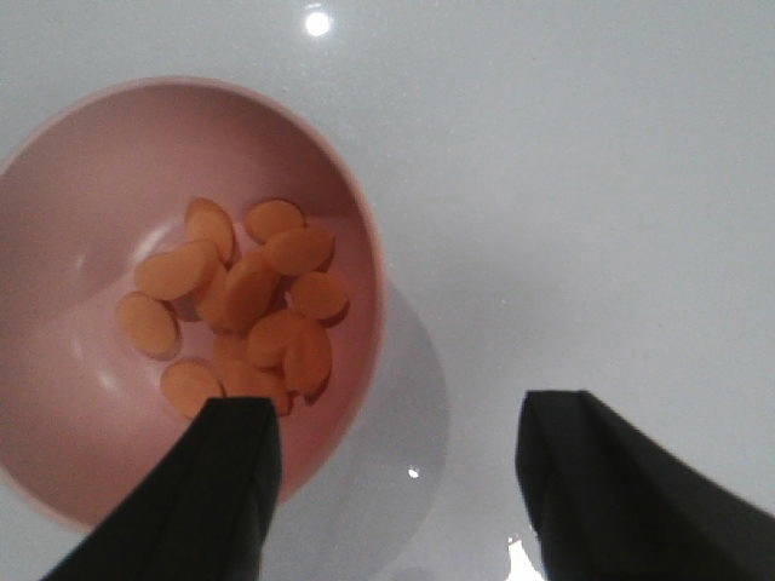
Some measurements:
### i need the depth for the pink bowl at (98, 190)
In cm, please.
20 cm.

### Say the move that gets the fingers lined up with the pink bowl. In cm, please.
10 cm left / 3 cm up.

